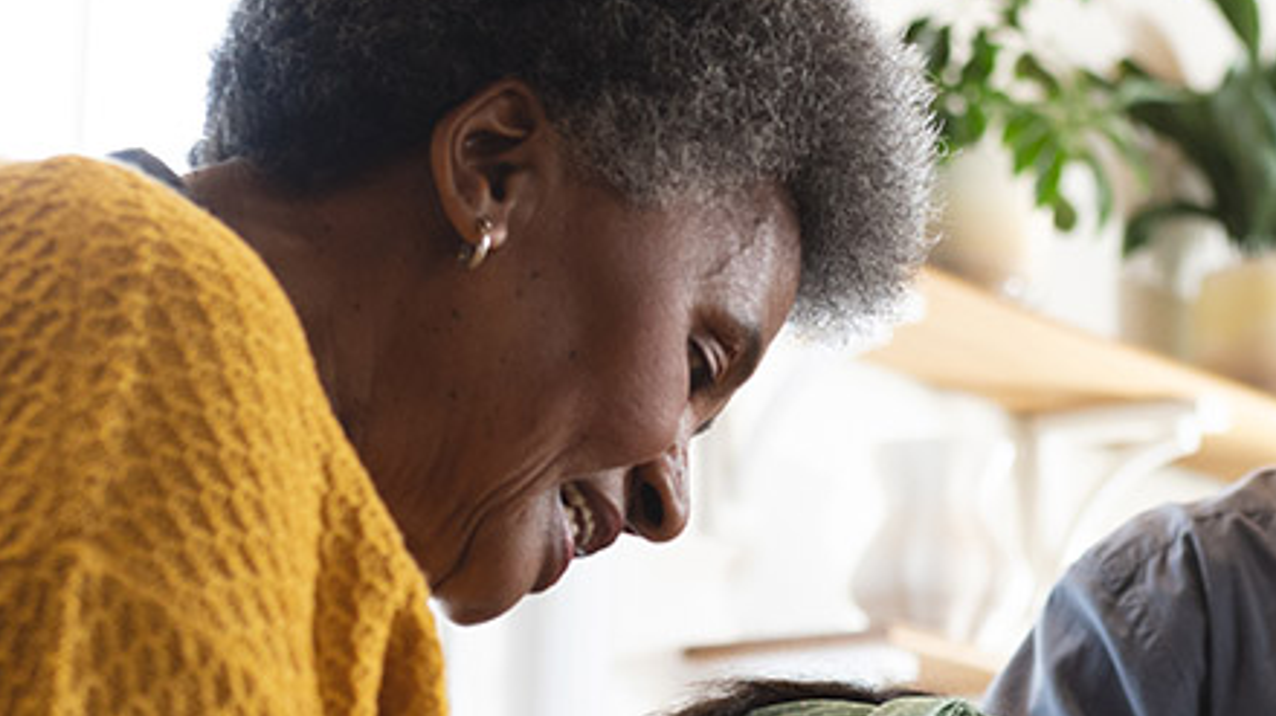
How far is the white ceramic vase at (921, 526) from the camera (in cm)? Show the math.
Opposite edges: (937, 435), (937, 635)
True size ≈ 20.0 cm
Size in pixels = 635 − 435 = 200 px
Focal length ≈ 3510 px
Distance from the camera = focal length × true size ÷ size in pixels = 3510 × 20.0 ÷ 200 = 351.0 cm
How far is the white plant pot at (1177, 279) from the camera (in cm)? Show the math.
Opposite edges: (1192, 221), (1142, 349)
True size ≈ 15.9 cm
Size in pixels = √((1192 − 1142)² + (349 − 221)²) = 137 px
Distance from the camera = focal length × true size ÷ size in pixels = 3510 × 15.9 ÷ 137 = 407.4 cm
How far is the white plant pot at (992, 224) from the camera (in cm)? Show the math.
Opposite edges: (988, 135), (988, 290)
True size ≈ 15.6 cm
Size in pixels = 290 − 135 = 155 px
Distance from the camera = focal length × true size ÷ size in pixels = 3510 × 15.6 ÷ 155 = 353.3 cm
